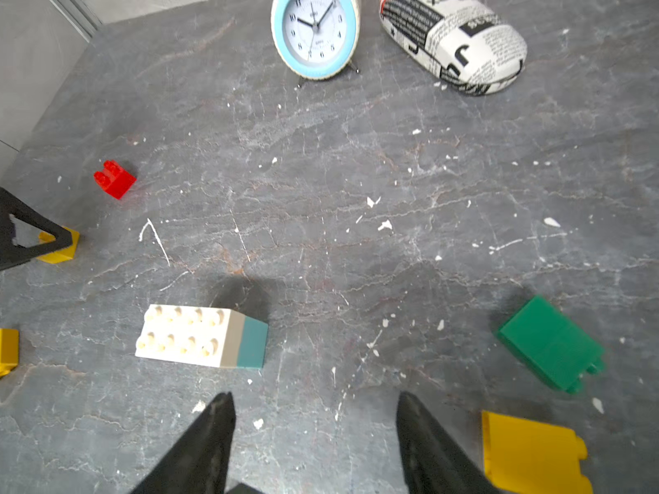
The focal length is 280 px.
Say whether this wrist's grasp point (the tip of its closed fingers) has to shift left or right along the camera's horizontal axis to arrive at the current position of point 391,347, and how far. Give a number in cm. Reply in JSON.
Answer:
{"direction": "right", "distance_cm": 4.6}

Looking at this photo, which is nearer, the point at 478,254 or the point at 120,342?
the point at 478,254

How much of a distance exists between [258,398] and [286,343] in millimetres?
41

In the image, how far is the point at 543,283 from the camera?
7.33 inches

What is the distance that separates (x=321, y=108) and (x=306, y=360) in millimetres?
229

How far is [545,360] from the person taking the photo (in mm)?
159

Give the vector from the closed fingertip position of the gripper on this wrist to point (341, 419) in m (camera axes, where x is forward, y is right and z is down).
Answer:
(0.090, 0.011, 0.056)

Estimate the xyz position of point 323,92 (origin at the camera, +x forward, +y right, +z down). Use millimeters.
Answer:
(296, -7, -154)

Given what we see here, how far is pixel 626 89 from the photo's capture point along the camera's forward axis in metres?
0.22

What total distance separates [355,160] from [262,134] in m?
0.11

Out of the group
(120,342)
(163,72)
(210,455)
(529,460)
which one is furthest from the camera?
(163,72)

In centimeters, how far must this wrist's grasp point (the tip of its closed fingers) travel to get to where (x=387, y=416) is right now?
10.7

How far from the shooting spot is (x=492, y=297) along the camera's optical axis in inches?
7.48

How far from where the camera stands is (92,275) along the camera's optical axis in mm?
287

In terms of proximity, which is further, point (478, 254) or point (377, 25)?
point (377, 25)

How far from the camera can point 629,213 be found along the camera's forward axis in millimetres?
189

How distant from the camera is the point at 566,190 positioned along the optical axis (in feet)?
0.67

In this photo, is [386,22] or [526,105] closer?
[526,105]

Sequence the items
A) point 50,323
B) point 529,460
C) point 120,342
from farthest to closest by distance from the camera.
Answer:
point 50,323 > point 120,342 > point 529,460

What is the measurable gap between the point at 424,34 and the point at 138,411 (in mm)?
383

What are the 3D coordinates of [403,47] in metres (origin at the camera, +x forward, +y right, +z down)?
(0.275, 0.072, -0.182)

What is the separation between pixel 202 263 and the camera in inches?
10.12

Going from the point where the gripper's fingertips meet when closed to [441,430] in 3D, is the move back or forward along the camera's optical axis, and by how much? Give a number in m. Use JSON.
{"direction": "back", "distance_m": 0.020}

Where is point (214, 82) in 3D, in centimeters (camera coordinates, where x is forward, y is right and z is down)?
(35.2, -15.0, -19.9)

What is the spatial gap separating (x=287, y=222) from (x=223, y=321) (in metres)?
0.11

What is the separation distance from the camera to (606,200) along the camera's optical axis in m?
0.20

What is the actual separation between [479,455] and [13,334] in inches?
17.25
